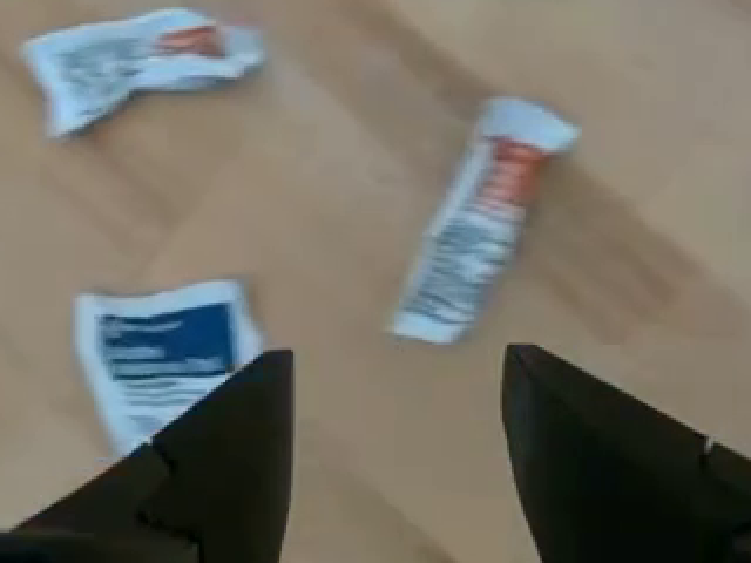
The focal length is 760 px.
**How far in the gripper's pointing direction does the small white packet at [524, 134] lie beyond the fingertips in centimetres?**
7.1

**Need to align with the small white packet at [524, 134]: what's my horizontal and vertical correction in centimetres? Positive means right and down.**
+3.4, -2.0

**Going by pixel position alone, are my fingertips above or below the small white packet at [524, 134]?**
below

